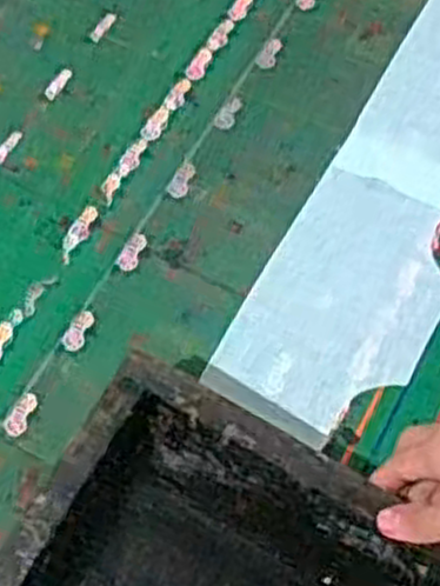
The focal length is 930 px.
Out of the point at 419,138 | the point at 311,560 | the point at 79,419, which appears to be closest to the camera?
the point at 311,560

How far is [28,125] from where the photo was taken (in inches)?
31.80

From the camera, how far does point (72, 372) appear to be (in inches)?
27.71

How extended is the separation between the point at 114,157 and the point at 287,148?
0.14 m

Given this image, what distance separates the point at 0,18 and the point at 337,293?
1.374 ft

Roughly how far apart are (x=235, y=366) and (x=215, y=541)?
13.2 cm

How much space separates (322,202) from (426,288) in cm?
10.7

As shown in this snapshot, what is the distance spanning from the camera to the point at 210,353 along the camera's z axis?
0.70 metres

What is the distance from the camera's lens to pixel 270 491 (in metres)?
0.62

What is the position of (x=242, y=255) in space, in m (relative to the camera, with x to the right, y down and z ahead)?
(0.018, -0.029, 0.737)

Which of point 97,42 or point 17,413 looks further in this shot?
point 97,42

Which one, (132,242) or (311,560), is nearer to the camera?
(311,560)

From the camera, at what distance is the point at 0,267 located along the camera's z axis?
2.444 feet

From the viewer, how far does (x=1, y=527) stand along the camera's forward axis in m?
0.65

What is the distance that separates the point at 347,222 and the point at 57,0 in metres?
0.36

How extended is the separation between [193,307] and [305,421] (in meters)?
0.12

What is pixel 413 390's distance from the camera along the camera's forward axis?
0.67 metres

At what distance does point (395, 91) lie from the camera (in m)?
0.78

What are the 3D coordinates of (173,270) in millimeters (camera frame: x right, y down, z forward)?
(-36, -18, 733)

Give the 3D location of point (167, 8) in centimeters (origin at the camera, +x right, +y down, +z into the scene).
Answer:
(-4.8, -26.1, 85.7)

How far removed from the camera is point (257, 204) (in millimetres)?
756

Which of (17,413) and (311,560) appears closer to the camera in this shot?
(311,560)

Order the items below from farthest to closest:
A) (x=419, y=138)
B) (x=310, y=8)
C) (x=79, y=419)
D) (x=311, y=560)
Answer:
(x=310, y=8) → (x=419, y=138) → (x=79, y=419) → (x=311, y=560)
